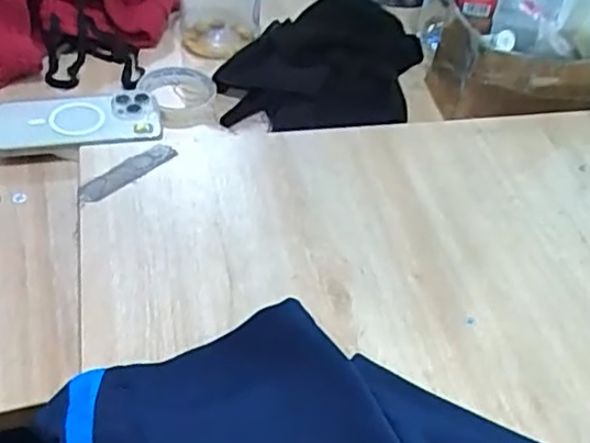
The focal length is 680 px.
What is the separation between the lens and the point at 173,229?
0.547 meters

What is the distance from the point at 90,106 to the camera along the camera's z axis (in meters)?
0.693

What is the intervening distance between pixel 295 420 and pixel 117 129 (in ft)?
1.227

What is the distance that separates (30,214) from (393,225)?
324mm

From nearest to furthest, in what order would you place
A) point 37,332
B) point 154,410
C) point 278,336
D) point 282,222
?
point 154,410, point 278,336, point 37,332, point 282,222

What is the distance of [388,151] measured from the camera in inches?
25.64

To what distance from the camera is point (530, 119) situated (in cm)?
69.7

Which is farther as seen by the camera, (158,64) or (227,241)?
(158,64)

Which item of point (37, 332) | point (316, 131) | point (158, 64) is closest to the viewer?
point (37, 332)

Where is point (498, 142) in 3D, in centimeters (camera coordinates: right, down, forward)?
(19.7, -7.6, 67.4)

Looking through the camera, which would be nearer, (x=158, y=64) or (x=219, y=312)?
(x=219, y=312)

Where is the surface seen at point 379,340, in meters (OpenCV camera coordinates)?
(0.061, 0.085, 0.485)

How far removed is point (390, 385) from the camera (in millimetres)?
451

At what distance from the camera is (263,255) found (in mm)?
536

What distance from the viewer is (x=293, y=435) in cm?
40.8

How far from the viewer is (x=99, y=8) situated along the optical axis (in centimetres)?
78.1

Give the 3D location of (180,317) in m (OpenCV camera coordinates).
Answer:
(-0.083, 0.070, 0.487)

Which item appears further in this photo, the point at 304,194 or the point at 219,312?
the point at 304,194

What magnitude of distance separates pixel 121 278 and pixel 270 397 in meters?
0.159

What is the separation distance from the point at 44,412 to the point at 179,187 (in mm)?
217

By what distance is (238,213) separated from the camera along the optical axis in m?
0.567

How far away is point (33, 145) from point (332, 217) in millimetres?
299

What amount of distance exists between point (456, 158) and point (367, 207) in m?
0.117
